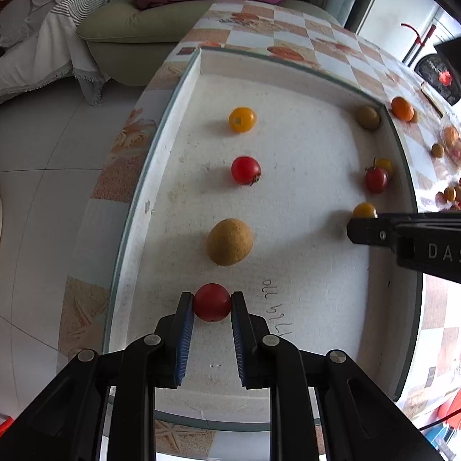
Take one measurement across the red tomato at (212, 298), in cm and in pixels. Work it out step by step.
True size: about 2.1 cm
Endpoints: (212, 283), (212, 322)
Size in pixels = 322 - 283 = 39 px
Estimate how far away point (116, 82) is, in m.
0.886
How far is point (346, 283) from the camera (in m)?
0.136
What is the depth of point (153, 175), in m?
0.131
